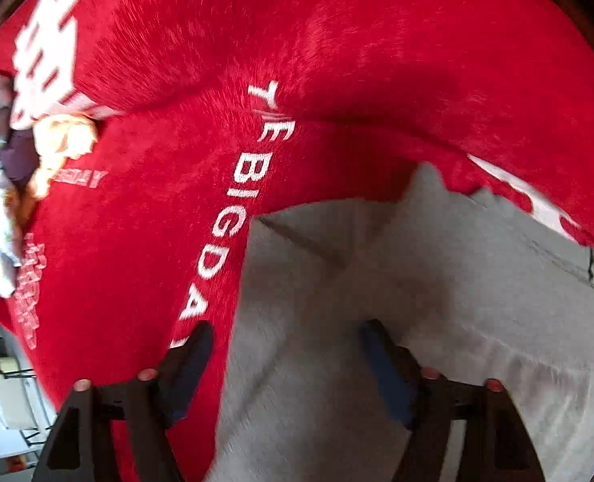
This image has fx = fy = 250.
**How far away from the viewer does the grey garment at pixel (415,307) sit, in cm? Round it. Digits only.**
11

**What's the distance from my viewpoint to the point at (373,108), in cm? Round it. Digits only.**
13

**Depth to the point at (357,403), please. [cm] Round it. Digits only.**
9

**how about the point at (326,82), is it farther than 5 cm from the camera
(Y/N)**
Y

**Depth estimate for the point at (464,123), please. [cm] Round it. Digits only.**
10

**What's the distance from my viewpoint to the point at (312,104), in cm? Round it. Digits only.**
14

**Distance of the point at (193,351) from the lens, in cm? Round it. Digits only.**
8

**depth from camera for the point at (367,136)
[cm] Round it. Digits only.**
16

